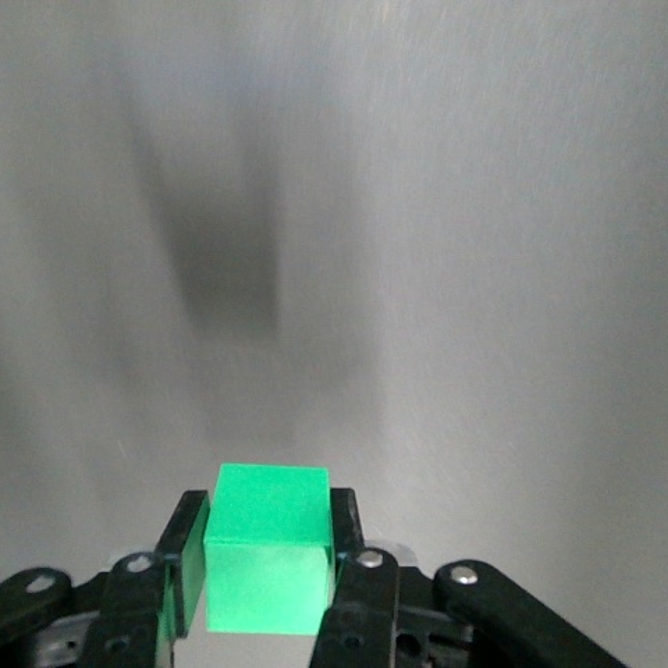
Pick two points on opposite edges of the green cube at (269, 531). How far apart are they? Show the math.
Physical size ~ 4.6 cm
Edge pixels: (269, 465), (269, 633)
Size in pixels = 633 - 465 = 168 px
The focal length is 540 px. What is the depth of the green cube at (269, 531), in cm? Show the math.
Distance = focal length * physical size / size in pixels = 540 * 4.6 / 168 = 14.8 cm
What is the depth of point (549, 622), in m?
0.095
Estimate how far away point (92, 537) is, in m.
0.284
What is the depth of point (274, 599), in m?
0.144
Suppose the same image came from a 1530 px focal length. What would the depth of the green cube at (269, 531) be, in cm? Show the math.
Distance = focal length * physical size / size in pixels = 1530 * 4.6 / 168 = 41.9 cm
